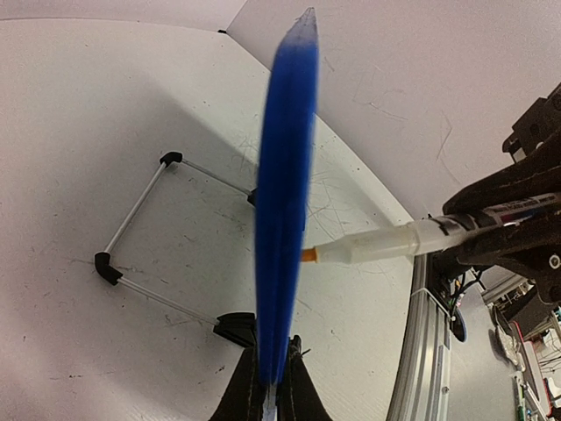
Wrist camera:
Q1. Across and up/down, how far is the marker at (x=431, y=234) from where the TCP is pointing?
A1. Right 1.8 in, up 1.8 in

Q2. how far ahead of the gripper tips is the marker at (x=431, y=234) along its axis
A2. Around 0.2 in

